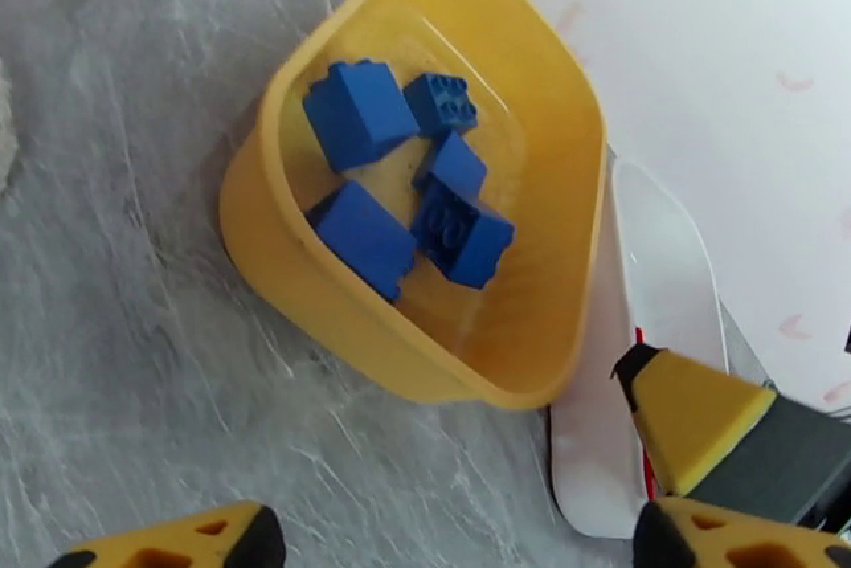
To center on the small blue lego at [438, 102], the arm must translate left.
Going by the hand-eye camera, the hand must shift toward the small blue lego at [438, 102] up.
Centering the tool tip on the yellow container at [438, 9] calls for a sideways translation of 15 millimeters left.
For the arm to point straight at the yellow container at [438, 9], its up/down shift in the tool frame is 72 millimeters up.
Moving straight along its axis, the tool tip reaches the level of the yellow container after 301 millimeters.
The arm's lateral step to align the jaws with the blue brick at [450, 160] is 7 millimeters left.
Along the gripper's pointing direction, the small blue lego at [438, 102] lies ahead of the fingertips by 237 millimeters.
